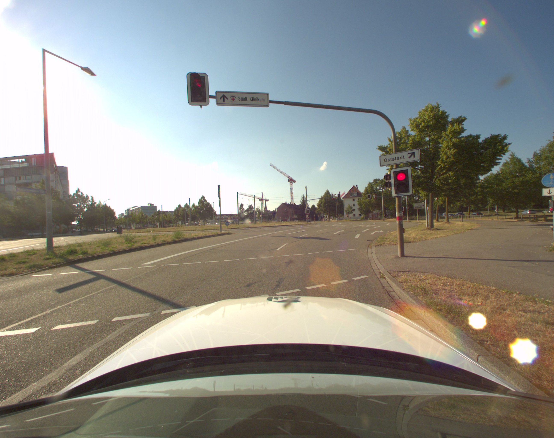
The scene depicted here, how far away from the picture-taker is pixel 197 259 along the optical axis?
26.1ft

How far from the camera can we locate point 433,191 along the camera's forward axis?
51.5 ft

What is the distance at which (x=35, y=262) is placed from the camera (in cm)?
785

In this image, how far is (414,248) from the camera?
8996mm

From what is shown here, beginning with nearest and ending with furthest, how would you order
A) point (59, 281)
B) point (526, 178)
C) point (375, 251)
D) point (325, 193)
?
point (59, 281) < point (375, 251) < point (526, 178) < point (325, 193)

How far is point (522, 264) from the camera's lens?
5.49 meters

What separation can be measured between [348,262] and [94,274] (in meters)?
7.86

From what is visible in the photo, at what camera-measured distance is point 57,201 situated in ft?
168

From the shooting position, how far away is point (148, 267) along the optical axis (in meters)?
6.82

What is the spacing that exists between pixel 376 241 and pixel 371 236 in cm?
394

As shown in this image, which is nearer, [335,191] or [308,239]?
[308,239]

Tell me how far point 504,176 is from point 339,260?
3581 centimetres

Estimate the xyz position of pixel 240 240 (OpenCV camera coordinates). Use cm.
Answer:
(-302, 166, 1535)

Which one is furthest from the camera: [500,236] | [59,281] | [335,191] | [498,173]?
[335,191]

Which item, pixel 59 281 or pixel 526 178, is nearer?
pixel 59 281

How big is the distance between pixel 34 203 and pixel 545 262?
7327cm

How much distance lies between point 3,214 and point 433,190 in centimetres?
6753

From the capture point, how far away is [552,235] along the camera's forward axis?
9713 mm

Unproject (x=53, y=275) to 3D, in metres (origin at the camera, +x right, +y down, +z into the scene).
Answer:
(-6.74, 1.68, 6.14)

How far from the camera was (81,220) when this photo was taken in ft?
189

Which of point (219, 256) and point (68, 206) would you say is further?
point (68, 206)

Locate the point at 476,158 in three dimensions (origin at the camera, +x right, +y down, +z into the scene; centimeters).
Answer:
(1264, -379, 1340)

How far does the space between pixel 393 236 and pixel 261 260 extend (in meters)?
9.96
